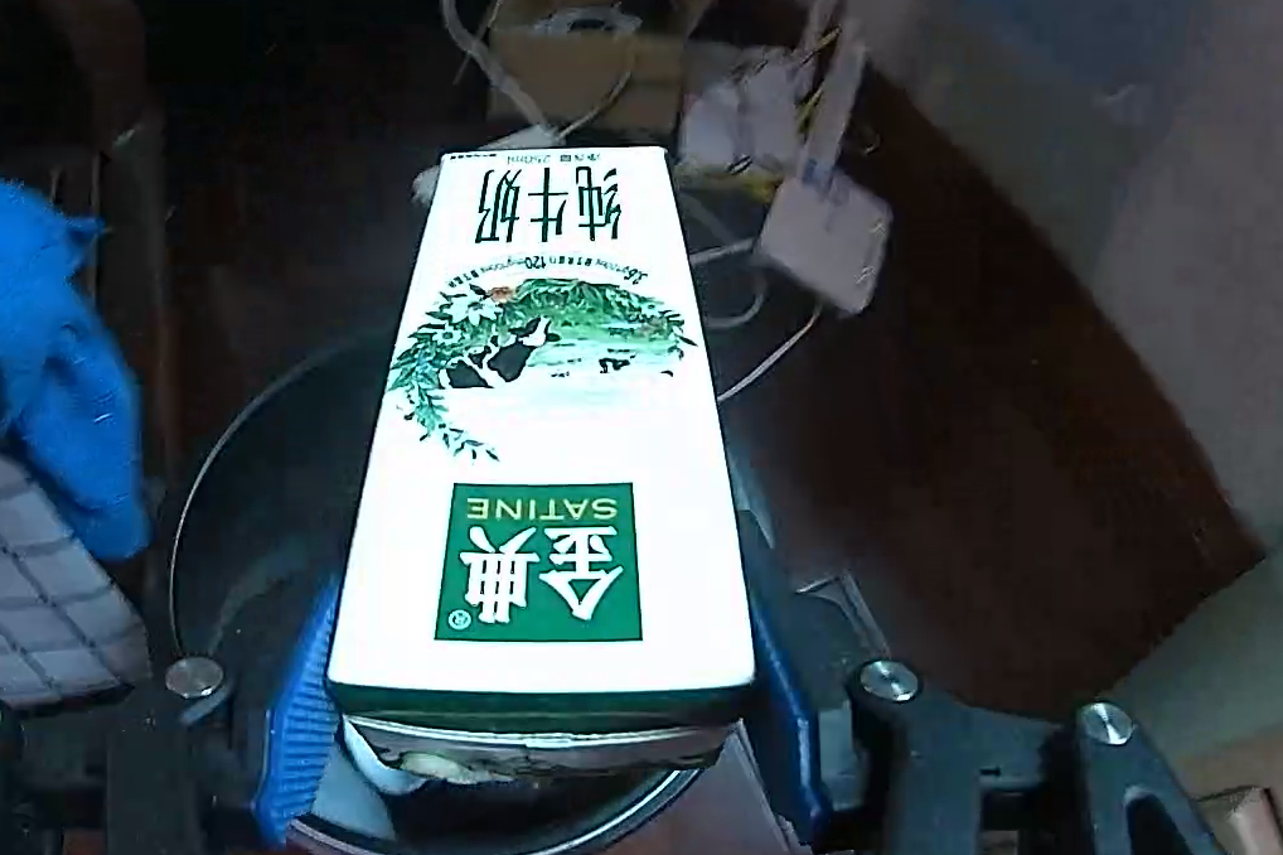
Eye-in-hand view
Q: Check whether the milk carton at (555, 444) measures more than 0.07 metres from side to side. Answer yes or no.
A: No.
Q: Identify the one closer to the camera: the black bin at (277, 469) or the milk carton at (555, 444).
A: milk carton
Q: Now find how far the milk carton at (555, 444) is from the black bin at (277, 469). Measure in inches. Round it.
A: 11
